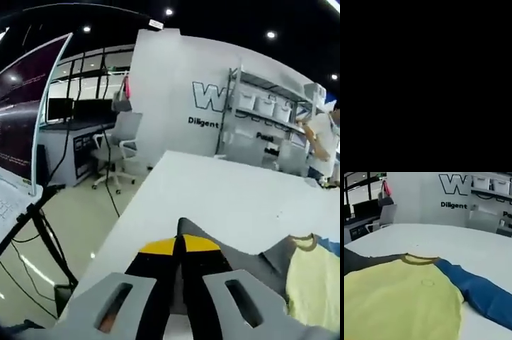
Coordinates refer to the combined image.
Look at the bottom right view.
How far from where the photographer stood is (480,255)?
20.32 inches

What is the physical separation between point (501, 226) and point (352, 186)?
4.334 m

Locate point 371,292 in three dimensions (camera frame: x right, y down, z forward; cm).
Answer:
(-13.5, 8.3, 28.2)

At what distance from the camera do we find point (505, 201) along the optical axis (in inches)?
84.90

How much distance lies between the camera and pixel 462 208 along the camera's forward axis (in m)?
2.509

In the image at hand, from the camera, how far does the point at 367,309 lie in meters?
0.231

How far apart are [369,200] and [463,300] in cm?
387.5

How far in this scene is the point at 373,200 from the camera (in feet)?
10.151

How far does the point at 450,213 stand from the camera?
2.612 meters

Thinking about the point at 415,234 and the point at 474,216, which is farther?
the point at 474,216

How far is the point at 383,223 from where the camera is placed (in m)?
2.230

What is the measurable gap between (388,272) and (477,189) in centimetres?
199.5

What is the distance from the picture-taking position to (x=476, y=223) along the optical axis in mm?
1862

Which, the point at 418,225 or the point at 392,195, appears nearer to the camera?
the point at 418,225

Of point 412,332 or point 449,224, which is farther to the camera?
point 449,224

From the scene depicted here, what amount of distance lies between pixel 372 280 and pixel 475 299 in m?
0.265

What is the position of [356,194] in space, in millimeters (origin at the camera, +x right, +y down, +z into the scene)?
(-2218, -2185, 3499)

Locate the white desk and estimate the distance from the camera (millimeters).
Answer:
(499, 256), 523 millimeters
